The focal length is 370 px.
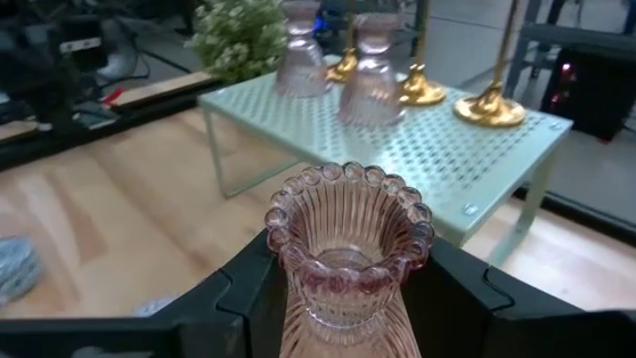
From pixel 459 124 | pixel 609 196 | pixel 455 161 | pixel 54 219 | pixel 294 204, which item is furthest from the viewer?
pixel 609 196

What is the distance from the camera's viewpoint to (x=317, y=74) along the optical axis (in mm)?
411

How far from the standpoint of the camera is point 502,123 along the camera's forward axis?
1.132ft

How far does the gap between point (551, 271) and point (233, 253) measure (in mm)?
333

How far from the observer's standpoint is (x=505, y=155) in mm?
306

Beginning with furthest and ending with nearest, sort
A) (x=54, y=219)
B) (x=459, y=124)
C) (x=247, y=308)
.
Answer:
(x=54, y=219) > (x=459, y=124) > (x=247, y=308)

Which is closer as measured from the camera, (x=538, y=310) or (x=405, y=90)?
(x=538, y=310)

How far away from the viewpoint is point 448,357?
7.6 cm

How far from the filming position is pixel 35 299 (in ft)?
1.147

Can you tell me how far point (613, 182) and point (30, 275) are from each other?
2381mm

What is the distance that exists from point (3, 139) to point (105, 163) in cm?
18.1

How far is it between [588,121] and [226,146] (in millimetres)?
2583

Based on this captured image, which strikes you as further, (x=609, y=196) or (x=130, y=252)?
(x=609, y=196)

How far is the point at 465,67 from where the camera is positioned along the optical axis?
320.0 centimetres

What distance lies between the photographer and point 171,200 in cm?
47.9

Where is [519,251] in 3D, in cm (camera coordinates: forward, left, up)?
(40.7, -22.0, -7.9)

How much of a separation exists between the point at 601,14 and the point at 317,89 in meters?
3.505

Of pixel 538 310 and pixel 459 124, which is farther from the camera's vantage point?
pixel 459 124

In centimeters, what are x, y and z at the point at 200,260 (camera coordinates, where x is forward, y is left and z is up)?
(39.3, 12.6, -8.7)

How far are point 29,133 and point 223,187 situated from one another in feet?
1.205

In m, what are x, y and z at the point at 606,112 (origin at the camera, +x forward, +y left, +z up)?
(2.262, -1.762, 0.406)

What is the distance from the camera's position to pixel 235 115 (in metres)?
0.373

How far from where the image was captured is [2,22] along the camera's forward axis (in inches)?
15.54
